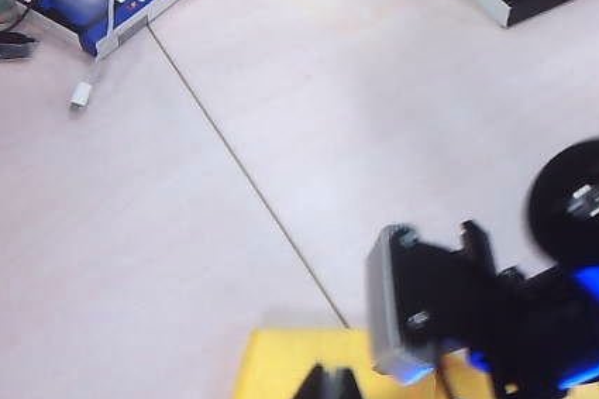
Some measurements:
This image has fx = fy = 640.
Input: My fingers vs the rag @ (269,389): how far apart, left to right, in m?
Output: Left by 0.07 metres.
Input: In this camera frame, is the rag @ (269,389) above or below where the gripper is pointing, i.e. should it move up or down?
Output: Down.
Input: Is the rag @ (269,389) beyond where the jaws end up after a 0.1 metres advance along their pointing direction?
Output: Yes.
